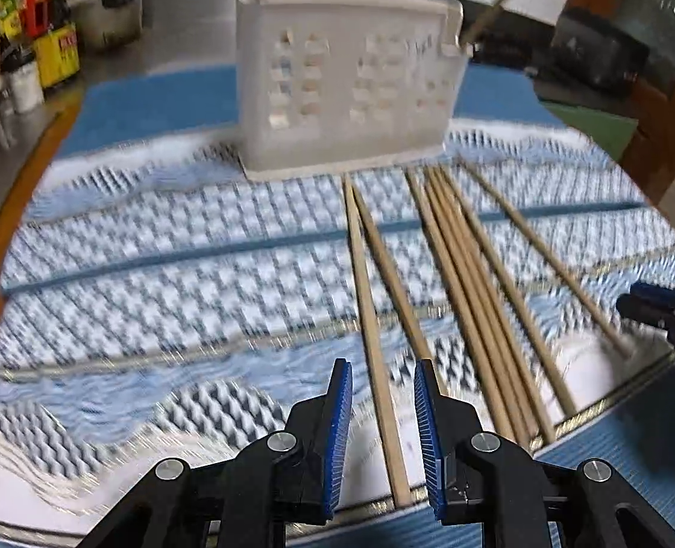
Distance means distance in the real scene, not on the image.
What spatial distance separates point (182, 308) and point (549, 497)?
0.20 m

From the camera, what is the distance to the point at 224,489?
6.9 cm

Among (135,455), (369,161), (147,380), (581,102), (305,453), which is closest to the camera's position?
(305,453)

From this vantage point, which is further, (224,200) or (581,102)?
(581,102)

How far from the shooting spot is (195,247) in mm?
232

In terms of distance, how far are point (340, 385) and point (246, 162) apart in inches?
8.93

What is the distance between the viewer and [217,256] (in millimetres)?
231

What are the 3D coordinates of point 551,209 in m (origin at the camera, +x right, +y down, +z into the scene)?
(0.197, -0.061, 0.300)

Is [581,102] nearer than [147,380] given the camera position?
No

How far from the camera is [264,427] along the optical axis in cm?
16.6

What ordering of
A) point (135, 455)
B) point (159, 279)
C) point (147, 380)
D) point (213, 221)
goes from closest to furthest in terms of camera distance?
point (135, 455)
point (147, 380)
point (159, 279)
point (213, 221)

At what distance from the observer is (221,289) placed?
21.5 centimetres

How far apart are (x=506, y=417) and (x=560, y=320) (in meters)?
0.09

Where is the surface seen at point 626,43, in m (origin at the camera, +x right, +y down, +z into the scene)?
(0.811, -0.691, 0.673)

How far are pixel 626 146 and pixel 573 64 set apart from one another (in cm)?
35.2

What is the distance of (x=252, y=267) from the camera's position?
0.23 meters

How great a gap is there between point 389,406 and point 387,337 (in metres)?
0.04

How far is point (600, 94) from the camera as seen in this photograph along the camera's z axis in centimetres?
82.9

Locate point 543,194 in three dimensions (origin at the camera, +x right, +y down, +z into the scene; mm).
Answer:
(195, -78, 311)

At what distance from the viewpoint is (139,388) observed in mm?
171

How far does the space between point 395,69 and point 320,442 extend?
25.8 centimetres

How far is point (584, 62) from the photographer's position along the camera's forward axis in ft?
2.67

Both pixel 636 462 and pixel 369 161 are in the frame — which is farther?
pixel 369 161
